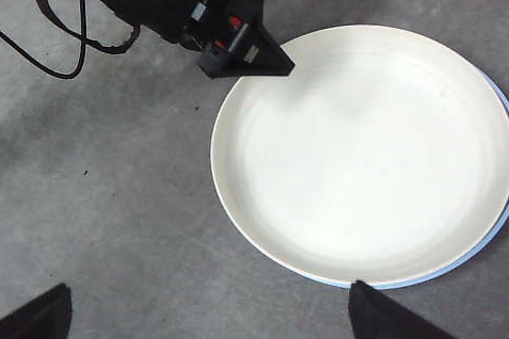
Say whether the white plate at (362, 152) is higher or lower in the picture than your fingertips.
Higher.
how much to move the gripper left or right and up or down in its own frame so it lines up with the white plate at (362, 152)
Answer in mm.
Right: 115 millimeters; down: 39 millimeters.
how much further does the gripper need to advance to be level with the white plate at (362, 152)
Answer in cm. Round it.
25 centimeters.
